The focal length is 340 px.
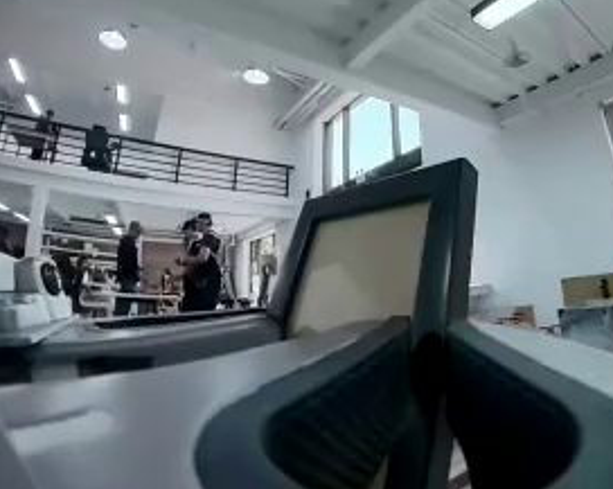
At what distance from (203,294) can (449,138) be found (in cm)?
355.8

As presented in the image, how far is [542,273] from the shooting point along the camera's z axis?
2.65 meters

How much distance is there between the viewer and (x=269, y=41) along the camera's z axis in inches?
77.59

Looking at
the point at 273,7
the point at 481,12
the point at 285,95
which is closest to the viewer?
the point at 481,12

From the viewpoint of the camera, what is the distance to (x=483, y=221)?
3.24 metres

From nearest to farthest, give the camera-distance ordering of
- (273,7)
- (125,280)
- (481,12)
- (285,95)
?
(481,12) < (273,7) < (125,280) < (285,95)

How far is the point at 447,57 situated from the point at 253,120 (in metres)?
5.88

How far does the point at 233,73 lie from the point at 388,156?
374.0cm

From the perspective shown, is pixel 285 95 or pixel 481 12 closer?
pixel 481 12

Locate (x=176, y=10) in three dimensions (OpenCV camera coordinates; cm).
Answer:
(-84.8, -127.1, 173.7)

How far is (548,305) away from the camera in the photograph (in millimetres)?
2598

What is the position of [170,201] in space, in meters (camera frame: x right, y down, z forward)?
(-2.646, -0.734, 6.812)

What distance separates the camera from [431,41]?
2026mm

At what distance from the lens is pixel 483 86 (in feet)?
8.36

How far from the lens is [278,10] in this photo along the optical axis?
6.230ft

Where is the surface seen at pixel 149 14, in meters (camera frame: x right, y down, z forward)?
(-0.997, -1.221, 1.720)

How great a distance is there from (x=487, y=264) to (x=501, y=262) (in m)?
0.17

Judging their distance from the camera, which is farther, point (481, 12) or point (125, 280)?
point (125, 280)

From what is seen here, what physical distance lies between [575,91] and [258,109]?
21.626 feet

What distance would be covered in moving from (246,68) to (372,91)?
488.0 centimetres

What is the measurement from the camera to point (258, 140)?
7.51 metres

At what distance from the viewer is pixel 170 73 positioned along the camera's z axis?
21.391 ft
